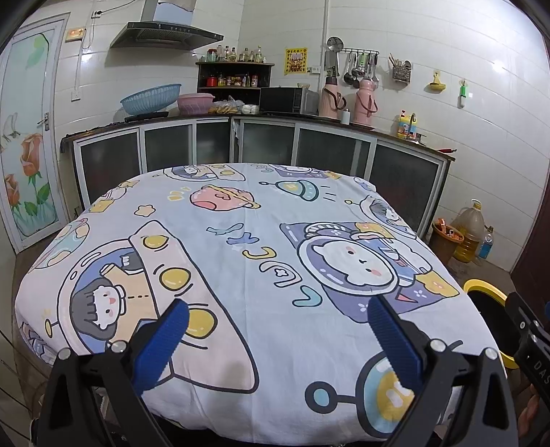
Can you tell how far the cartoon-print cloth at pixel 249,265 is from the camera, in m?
The distance from the camera to the cartoon-print cloth at pixel 249,265 is 0.31 m.
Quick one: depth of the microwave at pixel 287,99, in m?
The camera depth at the microwave at pixel 287,99 is 1.71 m.
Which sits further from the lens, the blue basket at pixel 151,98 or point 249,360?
Between point 249,360 and the blue basket at pixel 151,98, the object deeper in the scene is the blue basket at pixel 151,98.
